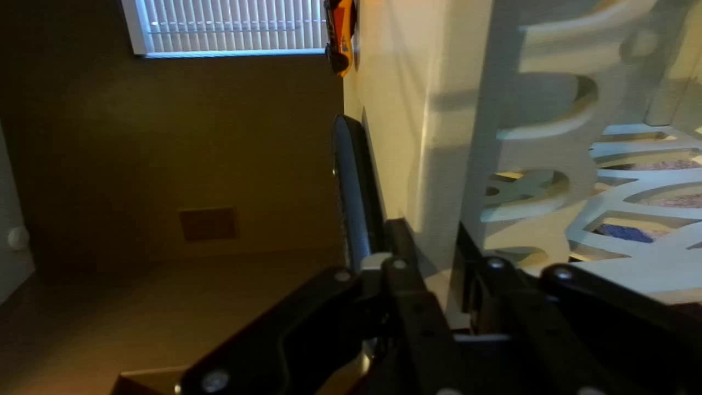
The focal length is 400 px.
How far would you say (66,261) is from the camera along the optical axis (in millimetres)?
2299

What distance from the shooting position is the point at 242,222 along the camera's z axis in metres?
2.37

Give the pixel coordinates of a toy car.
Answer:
(340, 35)

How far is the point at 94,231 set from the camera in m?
2.26

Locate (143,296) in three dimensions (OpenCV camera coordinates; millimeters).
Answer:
(-1155, 529, 2209)

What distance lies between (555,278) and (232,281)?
7.717ft

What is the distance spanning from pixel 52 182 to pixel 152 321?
911 millimetres

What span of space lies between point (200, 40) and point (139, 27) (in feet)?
0.90

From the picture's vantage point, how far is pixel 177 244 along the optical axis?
92.78 inches

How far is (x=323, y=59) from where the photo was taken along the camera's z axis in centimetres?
210.6

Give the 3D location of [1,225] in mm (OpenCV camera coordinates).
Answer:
(-1775, 129, 2031)

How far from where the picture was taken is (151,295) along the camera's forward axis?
2.21 m

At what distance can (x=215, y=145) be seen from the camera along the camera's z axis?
2.18 meters

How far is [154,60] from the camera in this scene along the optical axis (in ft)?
6.50

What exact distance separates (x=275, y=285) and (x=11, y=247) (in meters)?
1.38
